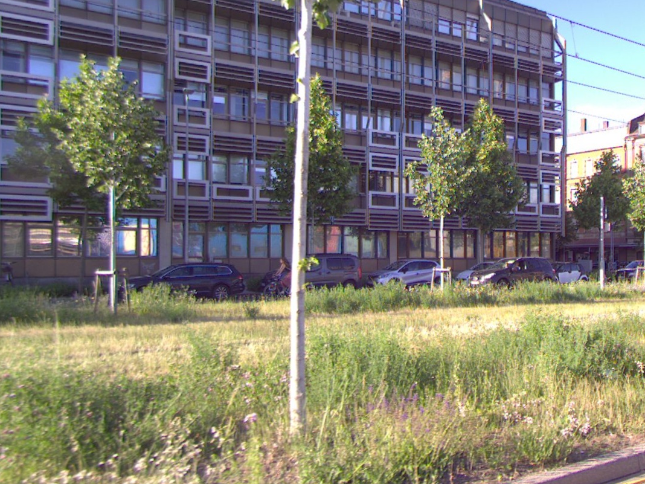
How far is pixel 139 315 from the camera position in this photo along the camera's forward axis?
498 inches

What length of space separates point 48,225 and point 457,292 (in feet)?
74.7

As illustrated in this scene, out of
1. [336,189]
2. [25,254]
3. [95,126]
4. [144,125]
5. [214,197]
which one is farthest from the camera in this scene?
[214,197]

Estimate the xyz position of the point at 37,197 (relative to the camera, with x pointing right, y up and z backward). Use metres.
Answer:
(-13.13, 1.99, -30.88)

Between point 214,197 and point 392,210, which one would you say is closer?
point 214,197

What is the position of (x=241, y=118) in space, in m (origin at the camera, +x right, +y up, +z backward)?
(-4.78, 7.33, -38.06)

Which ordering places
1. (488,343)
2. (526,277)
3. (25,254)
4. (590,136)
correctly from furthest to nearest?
1. (590,136)
2. (25,254)
3. (526,277)
4. (488,343)

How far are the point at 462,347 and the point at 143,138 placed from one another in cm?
1077

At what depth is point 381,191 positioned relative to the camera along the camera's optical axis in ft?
136

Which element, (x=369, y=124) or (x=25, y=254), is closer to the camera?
(x=25, y=254)

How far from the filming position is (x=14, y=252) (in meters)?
31.5

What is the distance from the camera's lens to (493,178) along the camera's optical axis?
34.1 m

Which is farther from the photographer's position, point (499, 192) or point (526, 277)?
point (499, 192)

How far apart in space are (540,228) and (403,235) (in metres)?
12.4

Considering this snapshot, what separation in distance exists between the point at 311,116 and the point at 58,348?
2207 cm

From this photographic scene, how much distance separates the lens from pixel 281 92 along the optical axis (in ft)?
14.3

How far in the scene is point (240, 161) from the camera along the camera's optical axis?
38151 millimetres

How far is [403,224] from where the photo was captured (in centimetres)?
4072

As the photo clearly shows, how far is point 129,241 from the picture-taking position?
3347cm

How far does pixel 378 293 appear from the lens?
1558 cm

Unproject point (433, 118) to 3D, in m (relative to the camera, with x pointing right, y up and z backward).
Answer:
(3.76, 4.02, -19.77)

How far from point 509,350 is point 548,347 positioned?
2.19 feet

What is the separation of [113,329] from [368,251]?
31042 mm
